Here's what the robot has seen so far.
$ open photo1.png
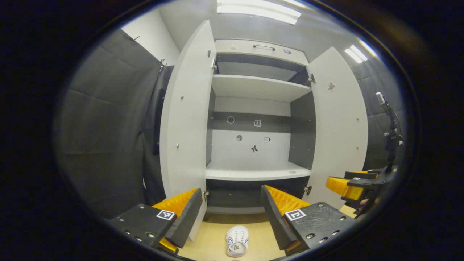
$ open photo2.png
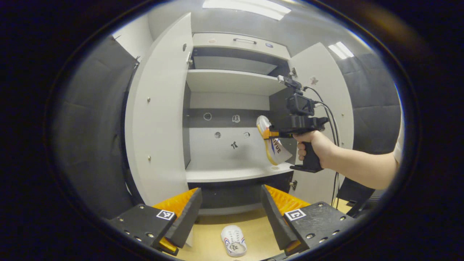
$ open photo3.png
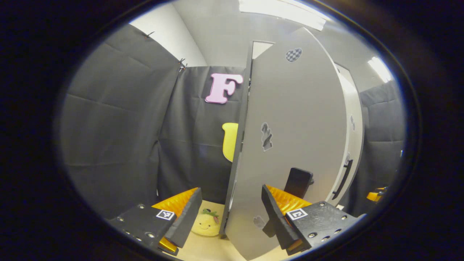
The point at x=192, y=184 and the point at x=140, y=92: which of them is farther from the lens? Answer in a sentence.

Of the two, the point at x=192, y=184 and the point at x=140, y=92, the farther is the point at x=192, y=184.

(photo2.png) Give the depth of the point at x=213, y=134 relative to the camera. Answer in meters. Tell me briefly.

The point at x=213, y=134 sits 0.389 meters from the camera.

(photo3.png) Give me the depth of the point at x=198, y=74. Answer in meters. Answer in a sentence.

Measured from the camera, the point at x=198, y=74 is 0.942 meters away.

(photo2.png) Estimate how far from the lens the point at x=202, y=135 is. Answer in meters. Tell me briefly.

The depth at the point at x=202, y=135 is 0.379 meters.

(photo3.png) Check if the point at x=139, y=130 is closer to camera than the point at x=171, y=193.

yes

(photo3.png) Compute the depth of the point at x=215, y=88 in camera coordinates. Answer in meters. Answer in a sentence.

Judging by eye, the point at x=215, y=88 is 0.914 meters from the camera.

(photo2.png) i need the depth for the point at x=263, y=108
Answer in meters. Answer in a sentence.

The point at x=263, y=108 has a depth from the camera of 0.431 meters.

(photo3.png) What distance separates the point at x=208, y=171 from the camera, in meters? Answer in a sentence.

The z-distance from the camera to the point at x=208, y=171 is 0.848 meters.

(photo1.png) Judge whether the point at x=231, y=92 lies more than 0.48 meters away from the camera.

no

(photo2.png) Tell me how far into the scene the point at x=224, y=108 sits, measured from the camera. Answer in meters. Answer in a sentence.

The range from the camera to the point at x=224, y=108 is 0.394 meters.

